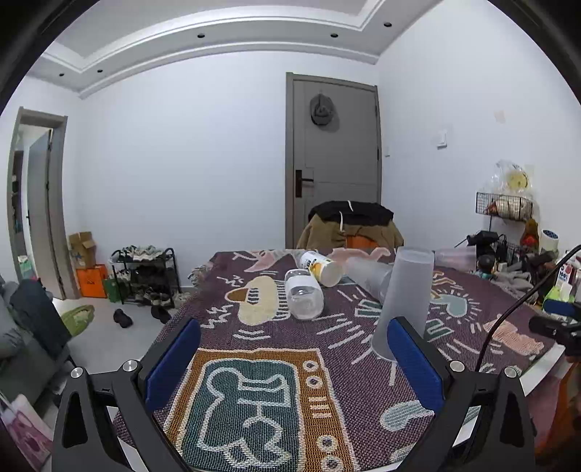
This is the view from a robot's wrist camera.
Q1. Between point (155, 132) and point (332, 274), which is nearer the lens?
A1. Point (332, 274).

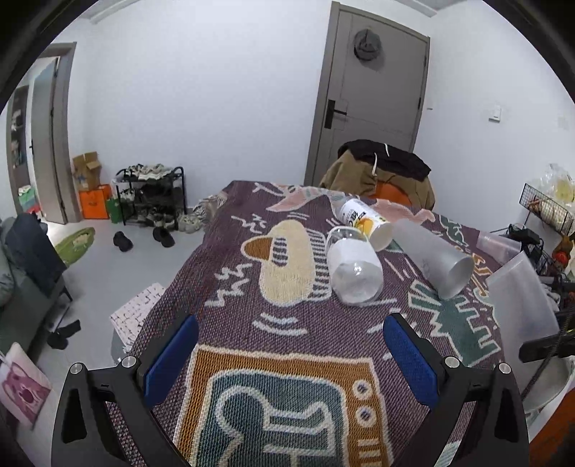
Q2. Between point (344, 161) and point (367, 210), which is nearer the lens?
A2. Point (367, 210).

